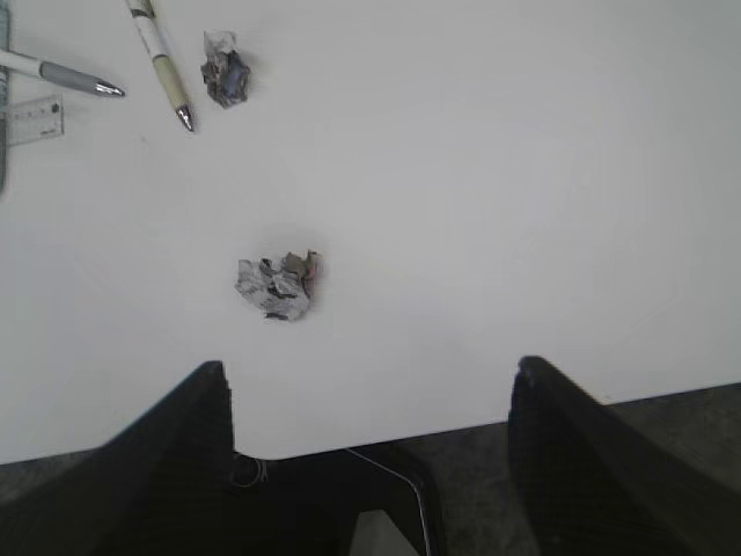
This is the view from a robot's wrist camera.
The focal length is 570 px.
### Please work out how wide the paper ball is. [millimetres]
48 millimetres

